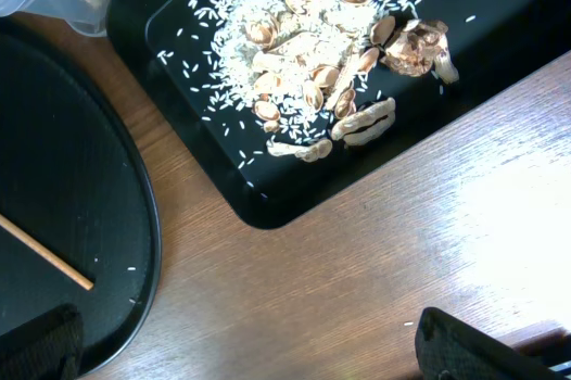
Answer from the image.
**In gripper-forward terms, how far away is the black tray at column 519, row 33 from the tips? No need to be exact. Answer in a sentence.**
Projected onto the approach axis, the distance from the fingertips to the black tray at column 519, row 33 comes to 184 mm.

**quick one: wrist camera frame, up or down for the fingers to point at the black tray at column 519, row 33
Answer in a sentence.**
For the jaws to point directly at the black tray at column 519, row 33, the camera frame direction is up.

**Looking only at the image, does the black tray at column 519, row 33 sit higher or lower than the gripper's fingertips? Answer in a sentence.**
The black tray at column 519, row 33 is higher in the image.

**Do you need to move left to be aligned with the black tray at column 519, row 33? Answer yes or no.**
No.

